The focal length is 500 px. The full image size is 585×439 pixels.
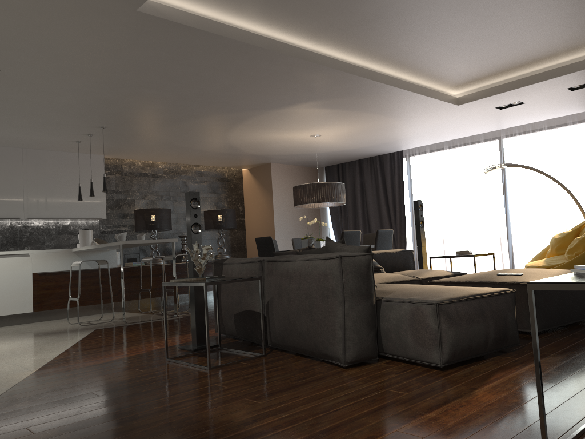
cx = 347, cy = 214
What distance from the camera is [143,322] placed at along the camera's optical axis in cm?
607

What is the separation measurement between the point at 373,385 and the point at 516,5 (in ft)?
11.2

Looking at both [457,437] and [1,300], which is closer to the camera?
[457,437]

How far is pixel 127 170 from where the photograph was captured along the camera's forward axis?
873 centimetres

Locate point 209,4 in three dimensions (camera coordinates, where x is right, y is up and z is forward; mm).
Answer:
(-1082, 1640, 3935)

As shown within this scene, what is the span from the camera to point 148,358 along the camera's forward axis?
12.3ft

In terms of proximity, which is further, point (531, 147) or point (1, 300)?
point (531, 147)

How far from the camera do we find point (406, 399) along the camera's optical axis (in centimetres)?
232

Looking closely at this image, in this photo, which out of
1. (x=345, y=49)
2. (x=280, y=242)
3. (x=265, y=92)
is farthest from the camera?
(x=280, y=242)

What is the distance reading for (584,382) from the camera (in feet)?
7.86

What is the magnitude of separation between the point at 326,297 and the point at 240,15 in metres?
2.51

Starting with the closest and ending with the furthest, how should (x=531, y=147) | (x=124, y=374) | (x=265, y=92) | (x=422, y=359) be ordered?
(x=422, y=359) → (x=124, y=374) → (x=265, y=92) → (x=531, y=147)

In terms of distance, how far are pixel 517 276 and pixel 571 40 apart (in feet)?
9.09

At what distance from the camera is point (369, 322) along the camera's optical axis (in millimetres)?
3079

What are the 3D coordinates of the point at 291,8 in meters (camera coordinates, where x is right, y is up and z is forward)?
(-0.46, 1.67, 4.08)

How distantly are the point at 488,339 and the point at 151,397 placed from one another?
1.91 meters

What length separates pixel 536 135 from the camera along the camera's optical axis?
27.3ft

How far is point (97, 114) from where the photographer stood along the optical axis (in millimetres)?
5944

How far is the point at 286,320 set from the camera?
3454 mm

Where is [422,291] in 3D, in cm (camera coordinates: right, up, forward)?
(47, -49, 316)

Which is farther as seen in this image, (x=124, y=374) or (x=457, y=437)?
(x=124, y=374)

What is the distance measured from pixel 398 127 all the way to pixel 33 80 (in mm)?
4688

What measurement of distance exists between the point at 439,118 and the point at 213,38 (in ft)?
12.8
